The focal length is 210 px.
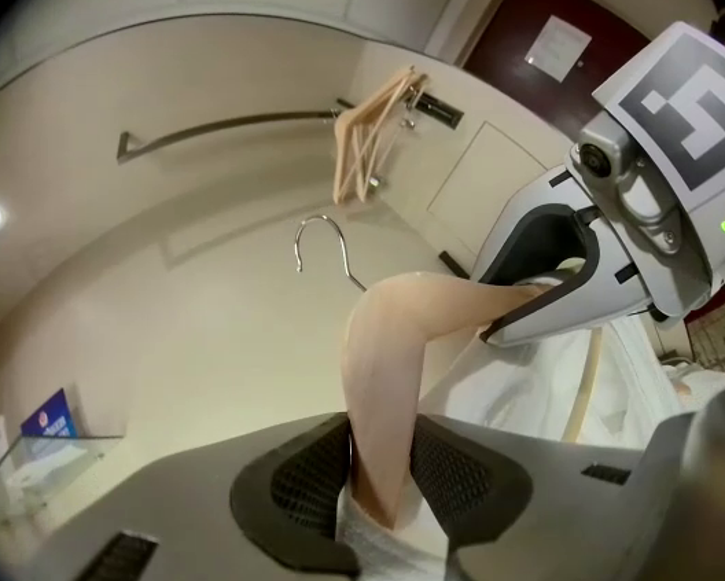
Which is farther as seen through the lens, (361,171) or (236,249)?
(361,171)

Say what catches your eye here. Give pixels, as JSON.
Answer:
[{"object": "rail", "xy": [240, 121]}]

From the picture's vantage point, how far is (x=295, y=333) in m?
0.476

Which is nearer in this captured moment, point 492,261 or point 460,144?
point 492,261

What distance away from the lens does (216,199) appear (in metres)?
0.632

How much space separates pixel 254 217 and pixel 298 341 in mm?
441

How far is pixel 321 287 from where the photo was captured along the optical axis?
22.17 inches

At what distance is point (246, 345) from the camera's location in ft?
1.406

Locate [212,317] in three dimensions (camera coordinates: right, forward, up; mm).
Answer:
(-356, 436, -59)

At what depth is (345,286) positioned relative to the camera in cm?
58.5

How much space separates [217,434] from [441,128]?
3.314ft

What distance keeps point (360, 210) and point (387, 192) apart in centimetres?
16.7

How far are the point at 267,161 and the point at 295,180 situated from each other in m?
0.157

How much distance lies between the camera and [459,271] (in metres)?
0.740

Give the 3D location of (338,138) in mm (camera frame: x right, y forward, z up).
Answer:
(-84, 593, 489)

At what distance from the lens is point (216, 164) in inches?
24.68

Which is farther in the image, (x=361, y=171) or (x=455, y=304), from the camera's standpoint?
(x=361, y=171)

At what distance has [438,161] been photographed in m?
0.630
